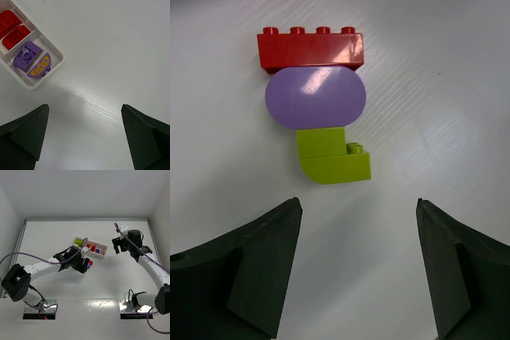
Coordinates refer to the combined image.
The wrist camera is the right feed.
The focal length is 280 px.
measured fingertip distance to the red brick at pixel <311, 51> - 10 centimeters
